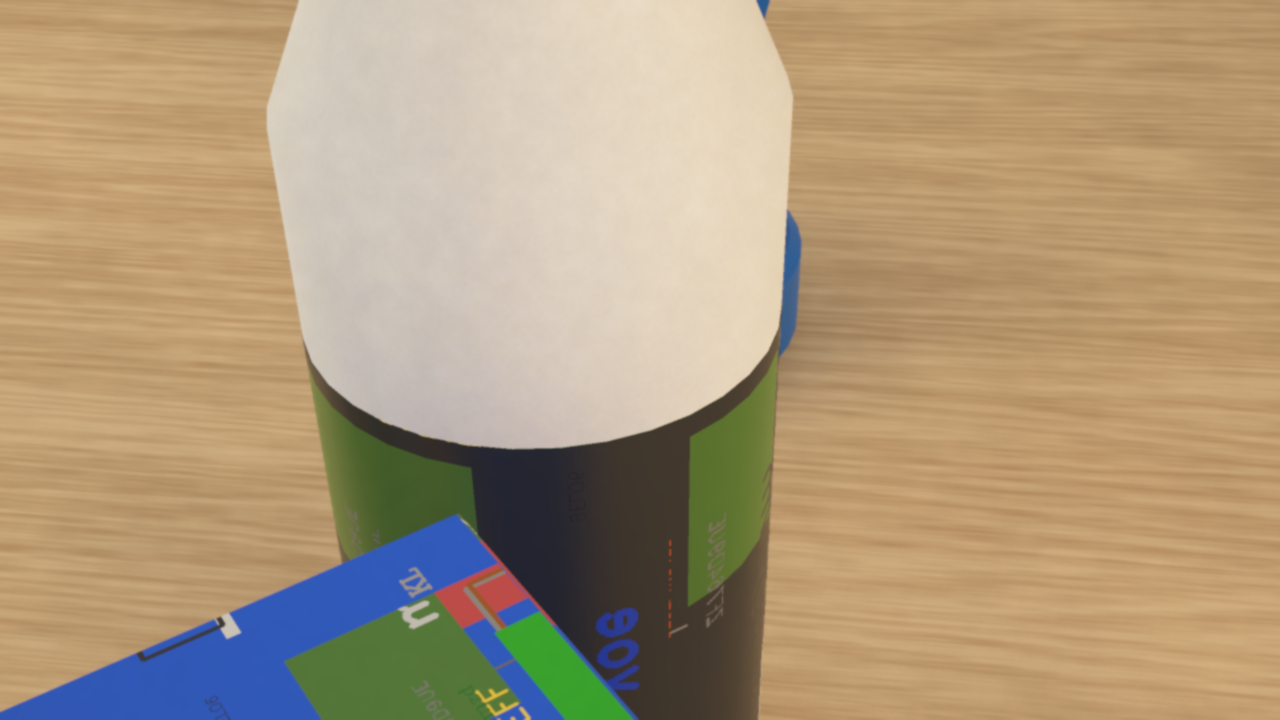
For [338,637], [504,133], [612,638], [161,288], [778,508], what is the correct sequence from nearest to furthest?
[338,637]
[504,133]
[612,638]
[778,508]
[161,288]

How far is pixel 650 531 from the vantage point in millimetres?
222

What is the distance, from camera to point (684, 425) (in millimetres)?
214

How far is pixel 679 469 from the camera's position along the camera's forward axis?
218mm

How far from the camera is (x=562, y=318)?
19.5 cm

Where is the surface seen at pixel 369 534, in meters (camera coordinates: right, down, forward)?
(-0.042, 0.027, 0.232)

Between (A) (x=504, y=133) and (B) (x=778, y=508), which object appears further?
(B) (x=778, y=508)

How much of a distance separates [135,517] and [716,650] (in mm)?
232

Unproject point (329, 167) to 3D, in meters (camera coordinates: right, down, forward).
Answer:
(-0.040, -0.025, 0.193)

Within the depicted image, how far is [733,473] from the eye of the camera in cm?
22.9

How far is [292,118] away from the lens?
20.0 cm

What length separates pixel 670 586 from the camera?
0.231 meters

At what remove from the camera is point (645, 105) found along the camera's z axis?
7.37 inches

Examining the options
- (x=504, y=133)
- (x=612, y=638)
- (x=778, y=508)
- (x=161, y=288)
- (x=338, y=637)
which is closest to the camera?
(x=338, y=637)

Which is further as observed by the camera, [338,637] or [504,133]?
[504,133]

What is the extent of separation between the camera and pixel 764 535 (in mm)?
253

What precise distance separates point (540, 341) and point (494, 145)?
0.091ft

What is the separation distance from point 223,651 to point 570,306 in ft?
0.208

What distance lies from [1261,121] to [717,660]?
45.9cm

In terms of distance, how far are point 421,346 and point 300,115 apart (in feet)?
0.113

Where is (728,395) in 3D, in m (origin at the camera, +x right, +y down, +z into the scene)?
(0.013, 0.005, 0.218)

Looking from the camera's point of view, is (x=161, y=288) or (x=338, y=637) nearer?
(x=338, y=637)

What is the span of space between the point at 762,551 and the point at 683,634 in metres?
0.023
